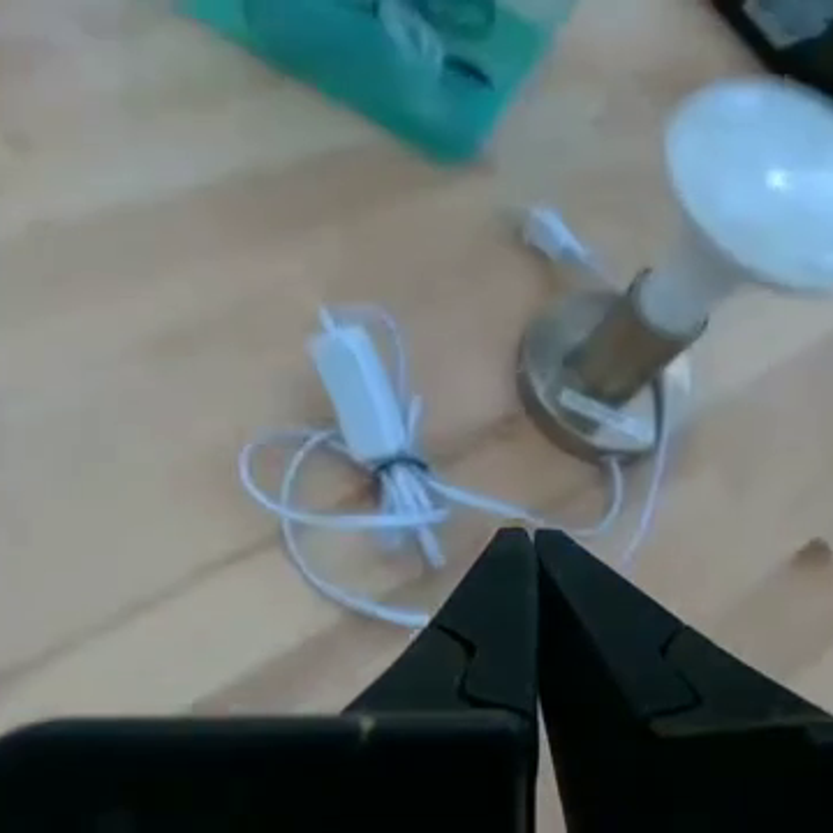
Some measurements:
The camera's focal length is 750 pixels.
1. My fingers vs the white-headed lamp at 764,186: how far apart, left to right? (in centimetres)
9.8 cm to the right
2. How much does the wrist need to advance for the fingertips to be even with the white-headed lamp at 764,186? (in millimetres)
179 mm
